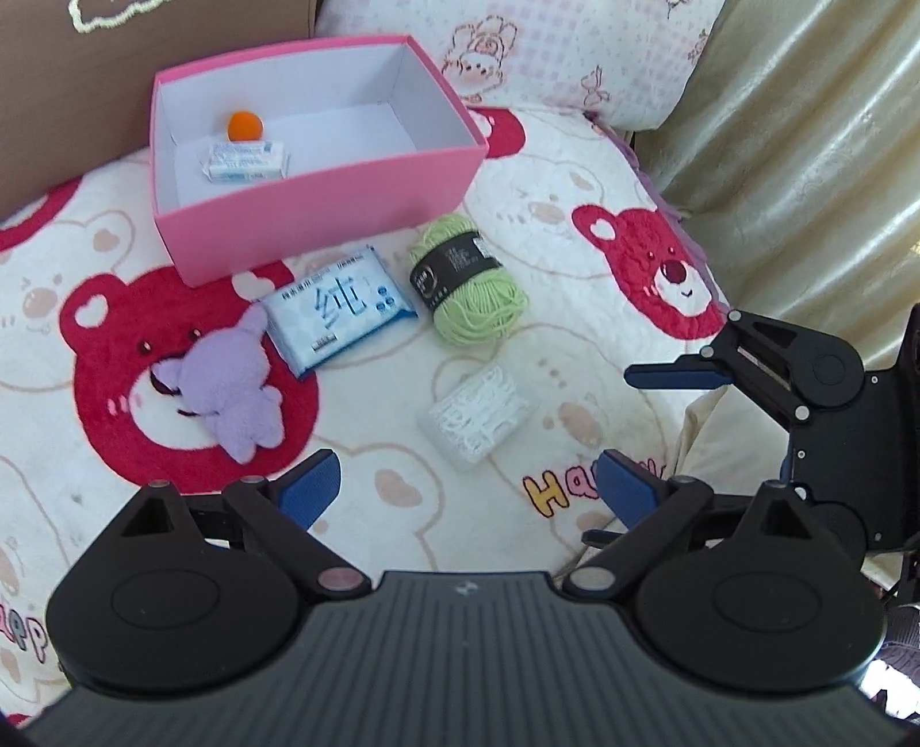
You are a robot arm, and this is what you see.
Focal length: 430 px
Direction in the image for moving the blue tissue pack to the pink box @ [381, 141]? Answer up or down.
up
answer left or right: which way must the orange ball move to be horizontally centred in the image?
right
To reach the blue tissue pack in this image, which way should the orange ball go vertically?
down
